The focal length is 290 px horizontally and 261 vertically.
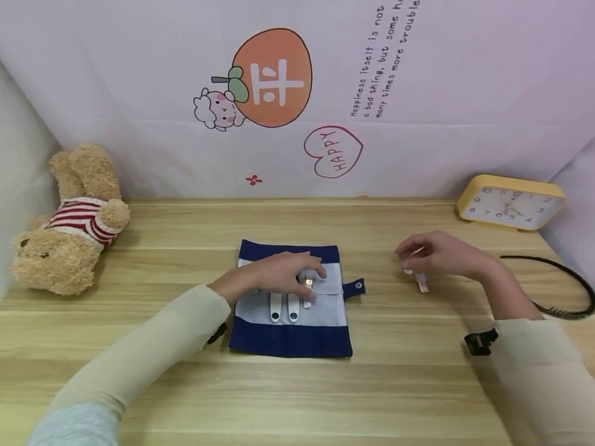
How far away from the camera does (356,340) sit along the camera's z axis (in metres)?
0.459

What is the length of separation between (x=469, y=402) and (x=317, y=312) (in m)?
0.229

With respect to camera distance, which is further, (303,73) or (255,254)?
(255,254)

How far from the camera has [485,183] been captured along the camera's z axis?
2.009 ft

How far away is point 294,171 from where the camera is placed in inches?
24.33

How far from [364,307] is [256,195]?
34.0 centimetres

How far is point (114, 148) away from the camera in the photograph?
21.14 inches

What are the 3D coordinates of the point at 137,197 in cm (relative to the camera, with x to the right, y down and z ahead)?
(-36.7, -6.5, 64.1)

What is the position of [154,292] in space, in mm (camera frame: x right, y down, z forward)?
(-247, 133, 485)

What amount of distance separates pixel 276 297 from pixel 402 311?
20.6 centimetres

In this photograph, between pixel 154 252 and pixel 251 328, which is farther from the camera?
pixel 154 252

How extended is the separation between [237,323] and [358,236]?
29.6 cm

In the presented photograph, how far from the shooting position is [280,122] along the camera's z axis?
51.2 cm

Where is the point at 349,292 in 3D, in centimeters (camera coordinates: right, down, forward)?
(8.5, 12.8, 49.9)

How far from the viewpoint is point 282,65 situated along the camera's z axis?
436 millimetres

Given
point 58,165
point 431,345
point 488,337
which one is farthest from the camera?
point 58,165

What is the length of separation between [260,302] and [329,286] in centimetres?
12.3

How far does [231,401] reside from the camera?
1.258 ft

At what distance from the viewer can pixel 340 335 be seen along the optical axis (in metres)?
0.454

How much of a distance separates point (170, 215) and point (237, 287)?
1.029 ft

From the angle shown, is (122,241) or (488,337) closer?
(488,337)

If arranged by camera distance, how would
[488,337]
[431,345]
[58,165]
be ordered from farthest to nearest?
1. [58,165]
2. [431,345]
3. [488,337]

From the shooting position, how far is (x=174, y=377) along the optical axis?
0.401m
